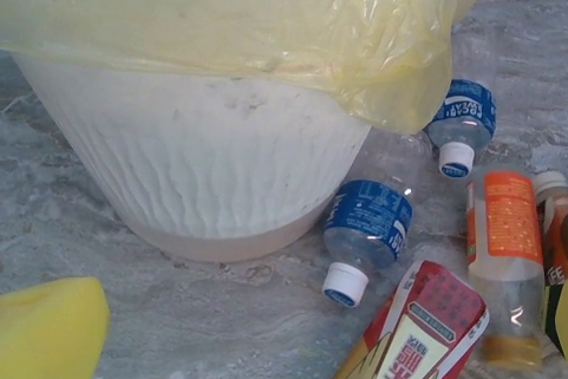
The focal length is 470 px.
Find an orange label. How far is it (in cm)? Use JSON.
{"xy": [509, 191], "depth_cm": 38.4}
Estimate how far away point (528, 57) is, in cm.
58.3
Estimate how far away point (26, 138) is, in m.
0.415
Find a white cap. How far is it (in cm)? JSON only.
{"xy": [346, 282], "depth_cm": 33.6}
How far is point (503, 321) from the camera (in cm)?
34.4
